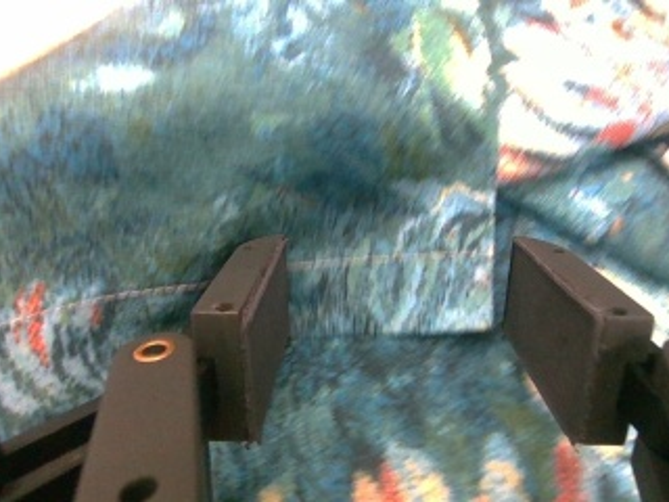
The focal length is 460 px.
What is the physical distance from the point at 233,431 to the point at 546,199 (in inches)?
3.53

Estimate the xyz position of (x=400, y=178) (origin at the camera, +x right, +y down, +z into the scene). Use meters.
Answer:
(0.016, -0.017, 0.107)

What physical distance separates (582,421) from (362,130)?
8.1 centimetres

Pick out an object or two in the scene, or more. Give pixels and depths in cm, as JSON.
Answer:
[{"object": "hem", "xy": [389, 260], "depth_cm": 10.6}]

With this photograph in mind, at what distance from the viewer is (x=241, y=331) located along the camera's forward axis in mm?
71

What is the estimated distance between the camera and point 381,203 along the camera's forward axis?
10.7cm

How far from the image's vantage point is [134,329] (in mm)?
101

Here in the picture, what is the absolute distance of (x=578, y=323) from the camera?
0.238 feet

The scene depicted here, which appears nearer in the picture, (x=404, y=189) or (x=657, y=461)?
(x=657, y=461)

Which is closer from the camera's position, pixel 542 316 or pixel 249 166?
pixel 542 316

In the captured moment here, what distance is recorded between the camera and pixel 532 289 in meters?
0.087

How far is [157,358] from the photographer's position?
67 mm

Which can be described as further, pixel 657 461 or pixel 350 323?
pixel 350 323

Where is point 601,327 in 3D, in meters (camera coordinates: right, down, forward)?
(0.041, 0.012, 0.067)

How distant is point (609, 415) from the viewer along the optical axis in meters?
0.069

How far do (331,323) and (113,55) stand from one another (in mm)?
80

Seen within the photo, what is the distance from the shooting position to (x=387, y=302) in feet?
0.344
